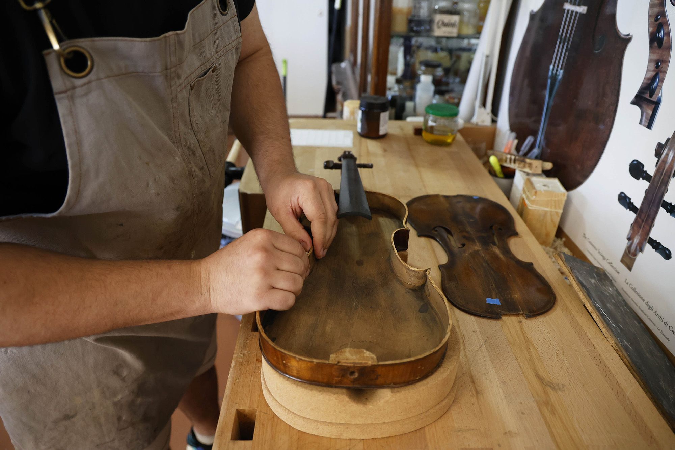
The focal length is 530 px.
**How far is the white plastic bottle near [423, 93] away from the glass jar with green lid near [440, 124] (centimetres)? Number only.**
28.7

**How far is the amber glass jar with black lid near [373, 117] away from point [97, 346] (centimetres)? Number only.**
73.3

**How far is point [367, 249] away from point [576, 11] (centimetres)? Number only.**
58.5

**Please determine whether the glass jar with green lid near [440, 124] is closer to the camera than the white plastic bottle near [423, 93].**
yes

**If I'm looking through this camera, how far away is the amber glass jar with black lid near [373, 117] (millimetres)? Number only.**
1179

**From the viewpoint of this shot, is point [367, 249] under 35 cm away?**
no

